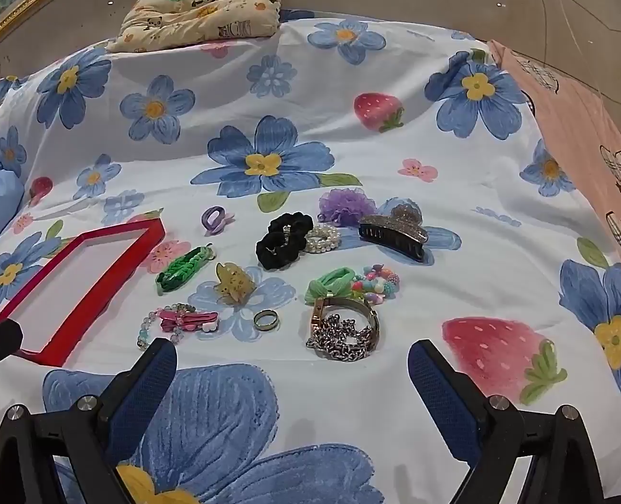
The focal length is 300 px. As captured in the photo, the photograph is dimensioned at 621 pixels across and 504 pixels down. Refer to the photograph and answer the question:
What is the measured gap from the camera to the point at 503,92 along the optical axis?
18.99 inches

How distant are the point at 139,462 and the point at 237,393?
88mm

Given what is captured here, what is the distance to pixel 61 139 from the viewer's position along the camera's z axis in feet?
1.716

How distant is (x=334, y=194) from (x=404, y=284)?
0.183 meters

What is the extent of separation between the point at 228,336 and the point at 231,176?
394mm

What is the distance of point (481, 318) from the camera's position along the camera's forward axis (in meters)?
0.235

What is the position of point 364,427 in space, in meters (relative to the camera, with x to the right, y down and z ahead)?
(0.036, 0.111, 0.160)

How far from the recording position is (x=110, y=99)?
50.9 cm

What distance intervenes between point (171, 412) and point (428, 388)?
0.164 meters

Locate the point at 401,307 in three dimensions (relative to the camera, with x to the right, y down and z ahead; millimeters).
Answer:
(85, 51, 263)

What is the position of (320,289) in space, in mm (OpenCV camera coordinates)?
(9, 35, 272)

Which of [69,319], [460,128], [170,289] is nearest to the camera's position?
[69,319]

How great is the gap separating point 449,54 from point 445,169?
329 mm

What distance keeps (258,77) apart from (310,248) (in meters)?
0.470

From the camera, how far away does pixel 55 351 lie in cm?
19.6

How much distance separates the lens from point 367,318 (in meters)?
0.257

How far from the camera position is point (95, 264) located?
0.377 meters

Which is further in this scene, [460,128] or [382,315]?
[460,128]

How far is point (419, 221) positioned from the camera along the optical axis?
338 millimetres

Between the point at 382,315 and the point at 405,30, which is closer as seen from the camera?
the point at 382,315

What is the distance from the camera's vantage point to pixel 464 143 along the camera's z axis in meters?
0.530

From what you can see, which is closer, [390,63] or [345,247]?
[345,247]

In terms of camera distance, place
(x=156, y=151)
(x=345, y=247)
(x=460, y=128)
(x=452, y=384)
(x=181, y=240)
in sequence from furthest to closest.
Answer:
(x=156, y=151)
(x=460, y=128)
(x=181, y=240)
(x=345, y=247)
(x=452, y=384)
